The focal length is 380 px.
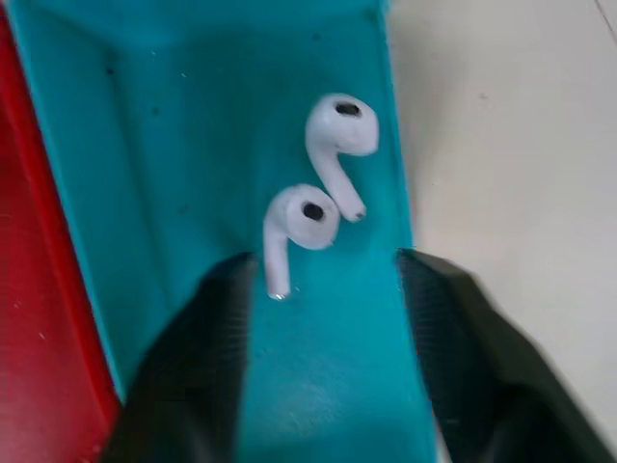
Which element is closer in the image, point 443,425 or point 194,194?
point 443,425

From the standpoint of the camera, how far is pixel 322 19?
113 mm

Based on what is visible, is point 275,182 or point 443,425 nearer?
point 443,425

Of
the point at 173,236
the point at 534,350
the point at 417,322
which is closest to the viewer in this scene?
the point at 534,350

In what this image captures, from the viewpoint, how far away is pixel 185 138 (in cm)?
12.1

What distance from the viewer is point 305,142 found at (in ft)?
0.38

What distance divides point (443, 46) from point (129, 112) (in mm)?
103

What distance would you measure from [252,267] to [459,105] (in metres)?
0.09

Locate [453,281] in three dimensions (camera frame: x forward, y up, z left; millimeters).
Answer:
(75, -10, -30)

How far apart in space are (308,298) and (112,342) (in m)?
0.06

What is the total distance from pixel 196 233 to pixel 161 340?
0.06m

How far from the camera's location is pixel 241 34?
0.12m

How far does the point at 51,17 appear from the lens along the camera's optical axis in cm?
9.7

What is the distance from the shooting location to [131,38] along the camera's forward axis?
116 mm

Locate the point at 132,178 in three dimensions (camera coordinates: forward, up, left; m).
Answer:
(0.121, 0.017, 0.054)

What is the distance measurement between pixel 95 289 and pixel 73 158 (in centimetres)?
3.4

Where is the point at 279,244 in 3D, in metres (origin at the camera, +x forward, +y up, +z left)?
(0.116, -0.004, 0.007)

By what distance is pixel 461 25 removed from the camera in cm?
12.1

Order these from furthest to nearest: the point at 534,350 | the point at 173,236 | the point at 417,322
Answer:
1. the point at 173,236
2. the point at 417,322
3. the point at 534,350

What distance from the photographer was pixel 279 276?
0.12 m

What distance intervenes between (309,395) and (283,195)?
0.233 feet

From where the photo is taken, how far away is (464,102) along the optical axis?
0.413ft

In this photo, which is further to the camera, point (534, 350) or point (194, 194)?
point (194, 194)
